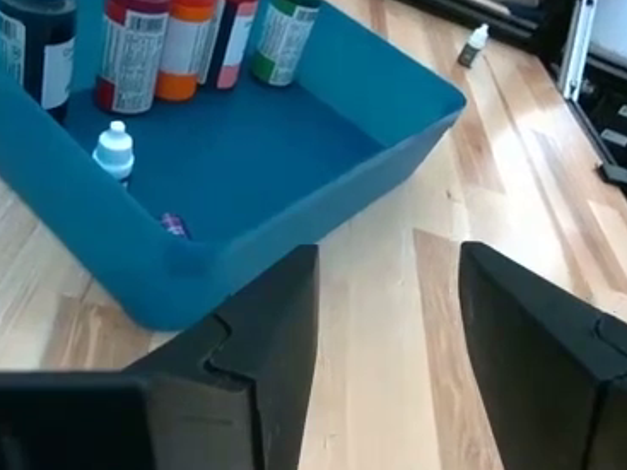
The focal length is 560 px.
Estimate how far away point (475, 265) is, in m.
0.094
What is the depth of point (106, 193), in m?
0.205
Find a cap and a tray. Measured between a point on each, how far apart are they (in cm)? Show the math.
Cap: pixel (113, 152), depth ≈ 25.0 cm
Tray: pixel (265, 159), depth ≈ 35.7 cm
Offset across the image ≈ 5.4 cm
Depth offset = 35.7 - 25.0 = 10.7 cm
Straight-line distance = sqrt(offset across the image^2 + depth offset^2) = sqrt(5.4^2 + 10.7^2) = 12.0 cm
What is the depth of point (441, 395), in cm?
26.6
